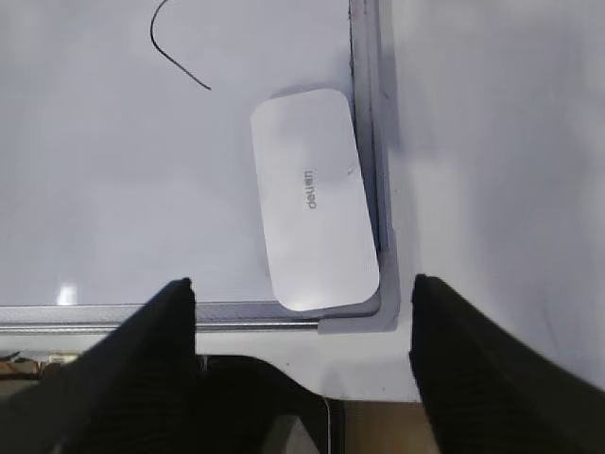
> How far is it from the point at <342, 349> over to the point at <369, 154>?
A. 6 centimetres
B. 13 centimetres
B
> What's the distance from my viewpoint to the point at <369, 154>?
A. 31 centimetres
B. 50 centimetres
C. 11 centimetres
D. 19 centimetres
A
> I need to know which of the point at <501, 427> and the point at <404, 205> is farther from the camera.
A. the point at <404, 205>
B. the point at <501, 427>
A
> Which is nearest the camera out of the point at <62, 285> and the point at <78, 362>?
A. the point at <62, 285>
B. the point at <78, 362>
B
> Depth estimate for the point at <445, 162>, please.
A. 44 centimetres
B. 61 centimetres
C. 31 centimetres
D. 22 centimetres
C
